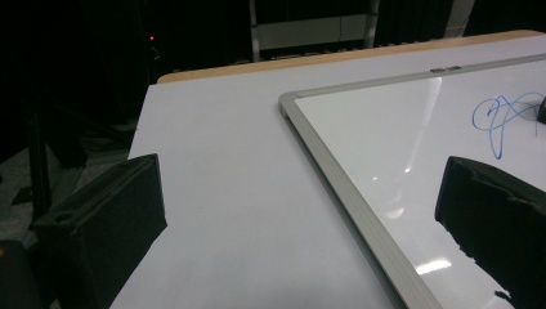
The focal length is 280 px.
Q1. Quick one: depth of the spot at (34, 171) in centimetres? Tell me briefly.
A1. Maybe 105.8 cm.

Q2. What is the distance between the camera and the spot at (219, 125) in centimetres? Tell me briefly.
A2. About 31.7 cm from the camera.

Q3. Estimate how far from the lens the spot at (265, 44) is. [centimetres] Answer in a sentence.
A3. I'd estimate 178.3 cm.

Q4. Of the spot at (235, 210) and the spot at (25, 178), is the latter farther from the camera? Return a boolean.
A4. True

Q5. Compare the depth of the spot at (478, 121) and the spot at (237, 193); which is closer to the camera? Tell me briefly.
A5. The spot at (237, 193).

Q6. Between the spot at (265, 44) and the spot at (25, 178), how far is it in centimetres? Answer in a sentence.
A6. That's roughly 147.1 cm.

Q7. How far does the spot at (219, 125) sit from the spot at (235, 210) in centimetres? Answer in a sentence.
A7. I get 13.1 cm.

